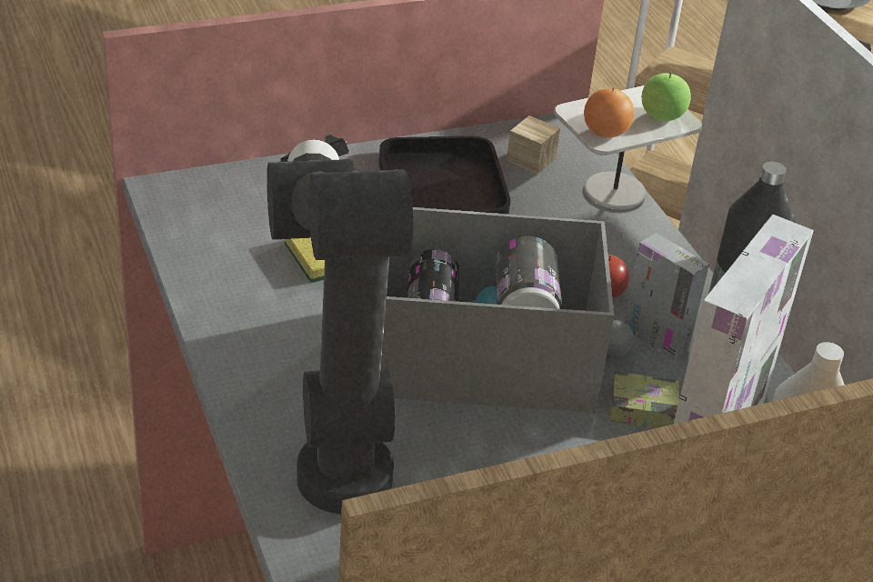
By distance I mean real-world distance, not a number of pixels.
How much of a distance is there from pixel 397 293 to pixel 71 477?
3.908ft

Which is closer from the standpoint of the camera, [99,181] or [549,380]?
[549,380]

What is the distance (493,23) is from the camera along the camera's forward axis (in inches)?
93.89

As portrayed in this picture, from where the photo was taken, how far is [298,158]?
1.80 metres

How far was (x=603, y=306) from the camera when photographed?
76.23 inches

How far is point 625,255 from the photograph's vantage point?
7.384ft

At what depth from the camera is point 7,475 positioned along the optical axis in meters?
3.00

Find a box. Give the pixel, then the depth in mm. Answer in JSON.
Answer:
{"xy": [665, 296], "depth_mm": 2027}

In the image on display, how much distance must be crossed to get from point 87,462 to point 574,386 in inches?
56.44

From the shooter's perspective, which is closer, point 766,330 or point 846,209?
point 766,330

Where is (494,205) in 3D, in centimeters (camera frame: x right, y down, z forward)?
(9.0, -13.5, 232.2)

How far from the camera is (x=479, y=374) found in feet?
6.36

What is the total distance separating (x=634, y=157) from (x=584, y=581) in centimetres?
271.7

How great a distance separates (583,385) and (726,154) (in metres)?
0.86

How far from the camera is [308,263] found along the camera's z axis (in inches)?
84.31

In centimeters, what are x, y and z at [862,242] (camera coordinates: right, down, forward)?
(66.5, -7.6, 231.6)

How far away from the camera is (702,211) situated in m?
2.77

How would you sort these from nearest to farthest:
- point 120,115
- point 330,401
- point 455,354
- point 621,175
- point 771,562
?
point 771,562
point 330,401
point 455,354
point 120,115
point 621,175
